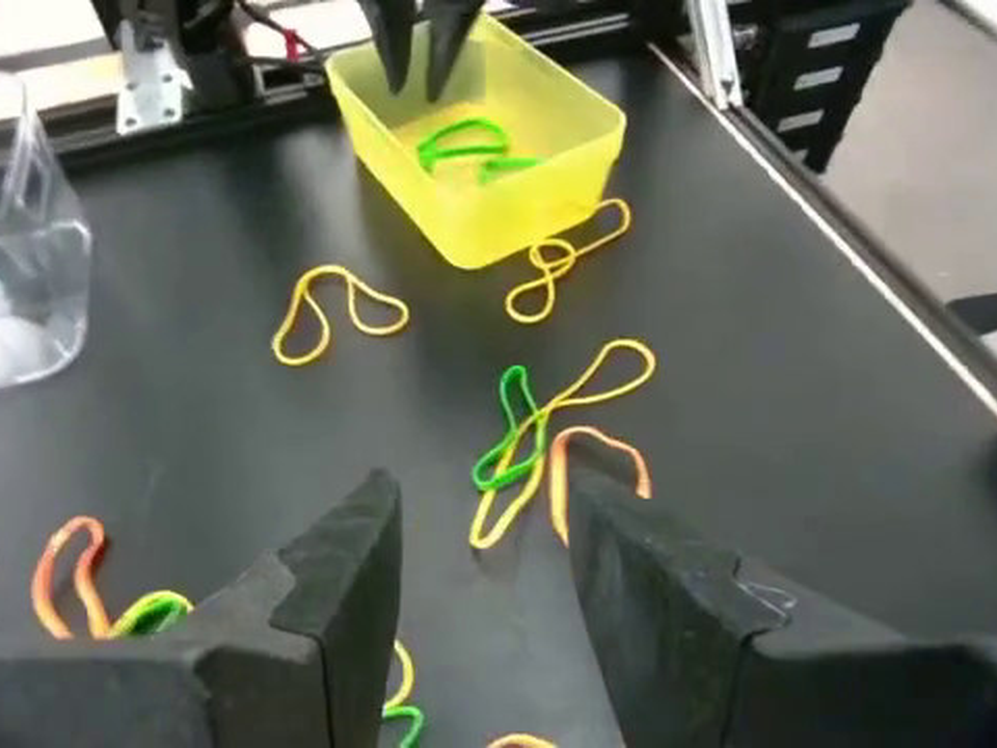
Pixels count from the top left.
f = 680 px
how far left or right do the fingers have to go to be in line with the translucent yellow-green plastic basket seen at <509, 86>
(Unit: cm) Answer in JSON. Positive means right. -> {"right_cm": 4.9}
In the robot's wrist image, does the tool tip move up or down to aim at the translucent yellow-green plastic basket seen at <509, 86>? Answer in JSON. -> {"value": "up"}
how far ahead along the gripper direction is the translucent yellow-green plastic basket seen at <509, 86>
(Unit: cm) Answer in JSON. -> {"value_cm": 43.0}
